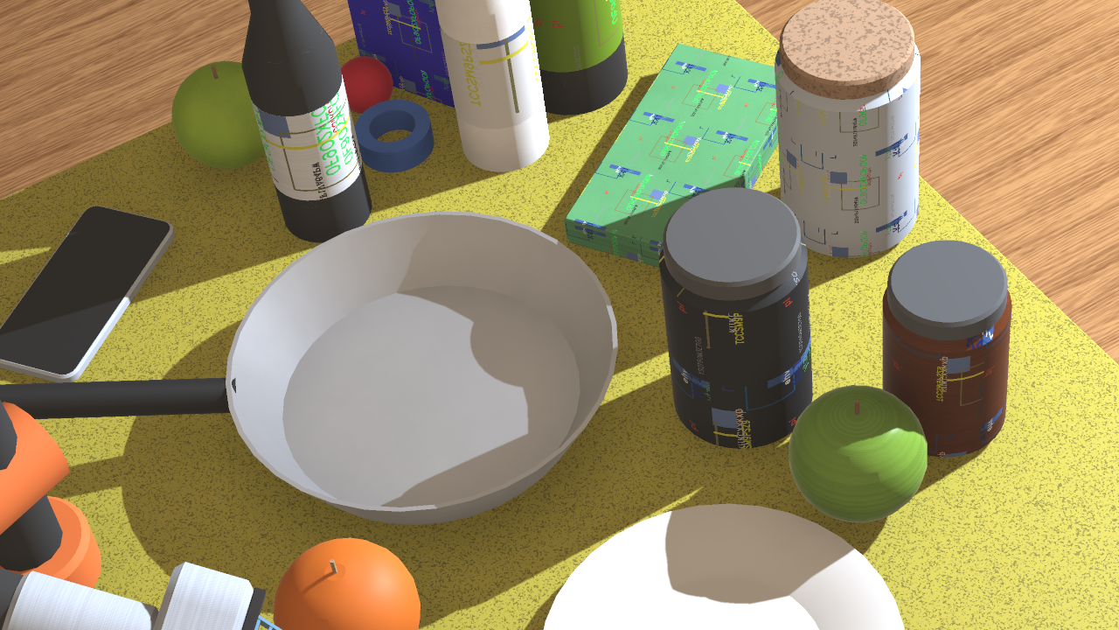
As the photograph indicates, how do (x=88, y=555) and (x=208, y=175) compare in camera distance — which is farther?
(x=208, y=175)

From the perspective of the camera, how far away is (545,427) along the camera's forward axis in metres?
1.415

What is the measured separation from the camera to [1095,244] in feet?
7.484

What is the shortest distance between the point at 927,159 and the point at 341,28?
26.97 inches

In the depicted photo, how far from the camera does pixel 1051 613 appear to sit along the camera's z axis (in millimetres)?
1292

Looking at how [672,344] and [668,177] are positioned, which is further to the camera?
[668,177]

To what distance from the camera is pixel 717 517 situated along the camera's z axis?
1.343 meters

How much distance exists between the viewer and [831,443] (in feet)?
4.274

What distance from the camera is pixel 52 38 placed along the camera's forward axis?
2.661 meters

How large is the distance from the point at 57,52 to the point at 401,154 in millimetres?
1183

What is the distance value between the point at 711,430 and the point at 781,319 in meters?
0.102

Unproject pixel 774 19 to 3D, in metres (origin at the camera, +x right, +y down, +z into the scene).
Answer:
(0.236, -0.324, 2.552)

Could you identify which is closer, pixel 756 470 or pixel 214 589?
pixel 214 589

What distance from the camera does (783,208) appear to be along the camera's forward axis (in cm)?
131.8

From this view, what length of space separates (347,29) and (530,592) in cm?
138.4

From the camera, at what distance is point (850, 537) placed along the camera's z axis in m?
1.341

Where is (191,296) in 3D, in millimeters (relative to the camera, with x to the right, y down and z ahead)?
(-242, -12, 1526)
